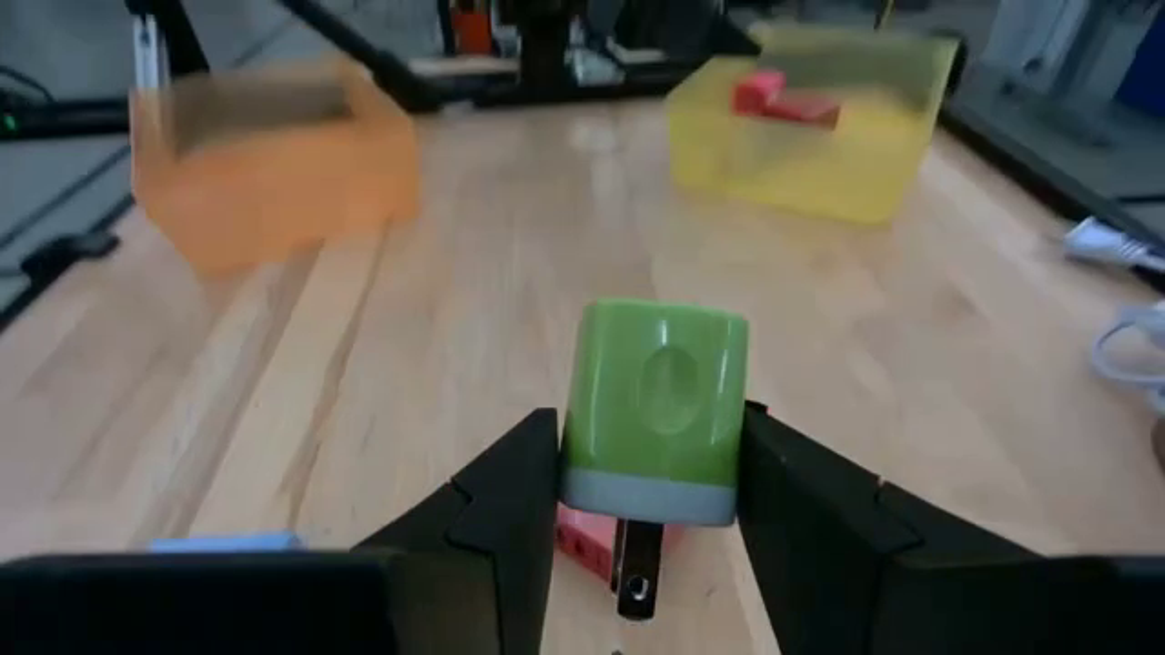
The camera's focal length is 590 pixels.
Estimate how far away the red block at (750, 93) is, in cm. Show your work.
Real size ≈ 4.1 cm
Edge pixels: (734, 93), (780, 93)
Apparent size = 780 − 734 = 46 px
Depth = focal length × real size / apparent size = 590 × 4.1 / 46 = 52.6 cm
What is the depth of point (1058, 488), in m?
0.256
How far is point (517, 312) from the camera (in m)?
0.365
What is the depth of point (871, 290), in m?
0.367
